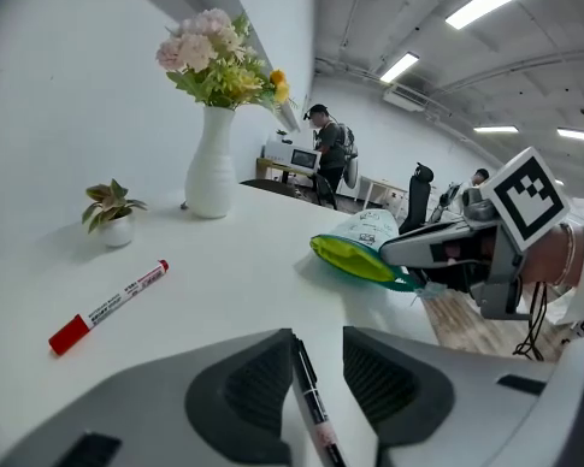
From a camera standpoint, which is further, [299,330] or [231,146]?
[231,146]

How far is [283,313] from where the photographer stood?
17.5 centimetres

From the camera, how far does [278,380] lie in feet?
0.259

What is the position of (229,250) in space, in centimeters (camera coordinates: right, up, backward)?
(-9.1, -2.5, -26.1)

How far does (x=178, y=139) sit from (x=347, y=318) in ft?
2.858

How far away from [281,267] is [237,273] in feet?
0.193

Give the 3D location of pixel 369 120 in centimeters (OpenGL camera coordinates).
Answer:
(178.5, 277.6, -379.9)

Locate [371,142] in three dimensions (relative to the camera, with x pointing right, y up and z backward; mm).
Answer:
(1884, 2267, -3956)

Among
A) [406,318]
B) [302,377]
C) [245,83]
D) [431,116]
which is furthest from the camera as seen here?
[431,116]

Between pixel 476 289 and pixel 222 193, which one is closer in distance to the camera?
pixel 476 289

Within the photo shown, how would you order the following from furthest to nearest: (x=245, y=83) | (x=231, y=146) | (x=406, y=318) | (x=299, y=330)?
(x=231, y=146)
(x=245, y=83)
(x=406, y=318)
(x=299, y=330)

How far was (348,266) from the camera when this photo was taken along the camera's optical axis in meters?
0.227

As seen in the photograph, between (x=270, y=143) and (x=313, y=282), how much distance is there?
1995 mm

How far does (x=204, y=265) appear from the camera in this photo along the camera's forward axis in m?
0.221

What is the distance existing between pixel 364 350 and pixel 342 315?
0.117 m

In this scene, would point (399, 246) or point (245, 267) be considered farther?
point (245, 267)

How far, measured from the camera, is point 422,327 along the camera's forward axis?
0.560ft

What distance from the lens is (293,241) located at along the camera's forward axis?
32.5 cm

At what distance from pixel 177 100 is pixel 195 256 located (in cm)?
72.2

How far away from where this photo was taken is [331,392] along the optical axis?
4.17 inches

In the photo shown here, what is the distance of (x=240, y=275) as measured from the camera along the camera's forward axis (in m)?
0.218

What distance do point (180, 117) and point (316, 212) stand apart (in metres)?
0.681

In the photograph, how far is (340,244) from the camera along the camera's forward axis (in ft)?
0.757
